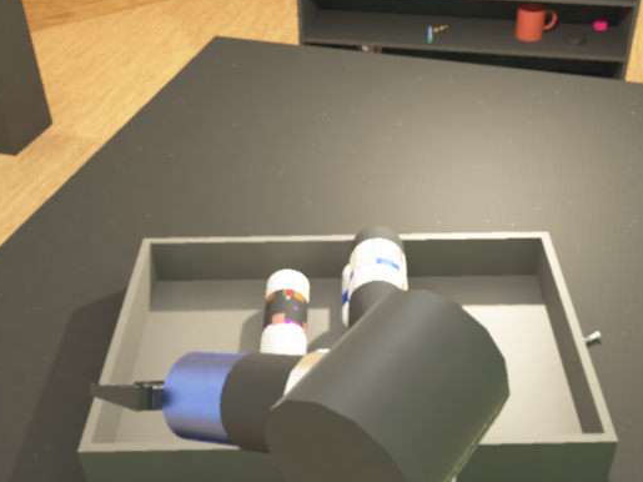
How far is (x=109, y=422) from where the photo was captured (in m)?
1.030

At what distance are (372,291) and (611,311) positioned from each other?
40.6cm

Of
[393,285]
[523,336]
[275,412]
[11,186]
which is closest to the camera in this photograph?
[275,412]

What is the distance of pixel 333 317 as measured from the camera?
4.004ft

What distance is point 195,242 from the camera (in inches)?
49.53

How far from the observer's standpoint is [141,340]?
1196 mm

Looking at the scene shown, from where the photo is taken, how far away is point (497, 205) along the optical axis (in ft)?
4.741

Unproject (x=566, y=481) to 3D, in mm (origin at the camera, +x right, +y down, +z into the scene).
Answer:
(285, 280, 970)

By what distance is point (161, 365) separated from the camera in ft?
3.789

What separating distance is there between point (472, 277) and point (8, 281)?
709 millimetres

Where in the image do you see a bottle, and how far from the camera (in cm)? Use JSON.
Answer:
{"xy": [286, 314], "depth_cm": 114.0}

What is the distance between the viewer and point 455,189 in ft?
4.889

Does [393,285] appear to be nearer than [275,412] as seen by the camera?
No

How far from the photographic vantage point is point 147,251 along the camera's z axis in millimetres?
1245

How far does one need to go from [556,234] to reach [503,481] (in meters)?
0.525

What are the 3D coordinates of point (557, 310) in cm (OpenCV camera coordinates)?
(32.4, 9.5, 115.0)

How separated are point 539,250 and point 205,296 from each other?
19.81 inches
